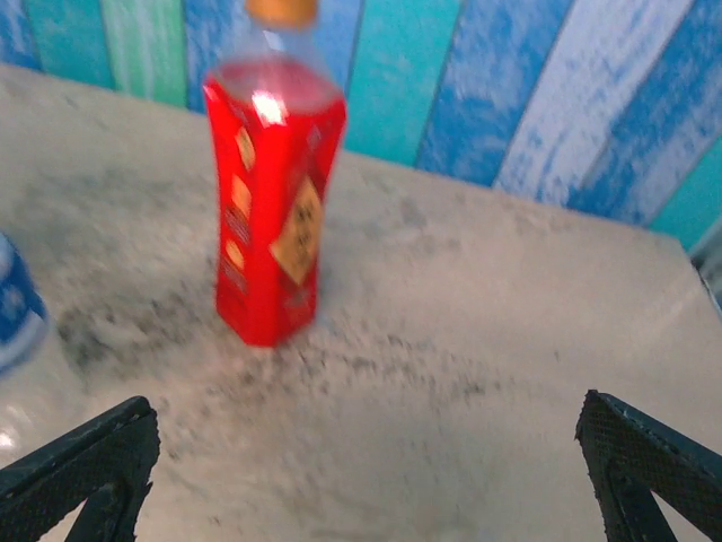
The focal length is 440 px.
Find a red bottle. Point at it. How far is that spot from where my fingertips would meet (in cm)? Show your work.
Where the fingertips would meet: pixel (367, 419), depth: about 9.6 cm
Red bottle: pixel (274, 101), depth: about 19.0 cm
Ahead = object depth - fingertip depth = 19.0 - 9.6 = 9.4 cm
Right of the fingertips: about -3.9 cm
Down from the fingertips: about -10.5 cm
Total distance = sqrt(ahead^2 + right^2 + down^2) = sqrt(9.4^2 + (-3.9)^2 + (-10.5)^2) = 14.6 cm
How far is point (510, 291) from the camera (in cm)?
39.2
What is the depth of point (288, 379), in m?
0.291
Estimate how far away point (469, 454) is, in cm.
27.5
